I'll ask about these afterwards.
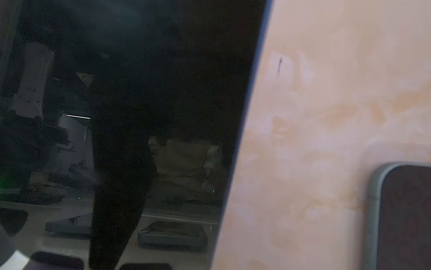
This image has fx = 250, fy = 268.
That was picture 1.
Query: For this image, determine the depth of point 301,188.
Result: I'd estimate 11.6 cm.
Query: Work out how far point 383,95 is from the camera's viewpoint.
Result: About 12.1 cm from the camera.
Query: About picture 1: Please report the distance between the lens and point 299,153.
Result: I'd say 11.7 cm.
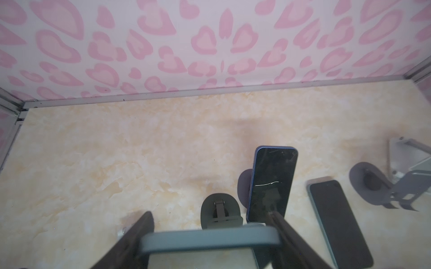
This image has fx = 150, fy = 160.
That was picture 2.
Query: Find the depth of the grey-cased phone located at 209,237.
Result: Somewhere near 6.7 cm.
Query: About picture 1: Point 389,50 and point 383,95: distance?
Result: 2.1 cm or so.
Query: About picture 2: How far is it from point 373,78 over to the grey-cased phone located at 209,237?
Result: Somewhere around 67.0 cm.
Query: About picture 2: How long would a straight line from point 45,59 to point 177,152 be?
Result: It's about 35.2 cm.
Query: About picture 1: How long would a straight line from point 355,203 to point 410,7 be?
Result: 9.5 cm or so.
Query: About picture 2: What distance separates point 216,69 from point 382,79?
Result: Roughly 51.8 cm.
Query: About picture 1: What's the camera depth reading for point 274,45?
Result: Looks like 12.2 cm.
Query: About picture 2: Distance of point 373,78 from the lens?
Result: Roughly 46.1 cm.
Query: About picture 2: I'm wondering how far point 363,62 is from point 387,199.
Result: Around 33.8 cm.
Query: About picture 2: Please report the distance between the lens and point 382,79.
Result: 46.2 cm from the camera.
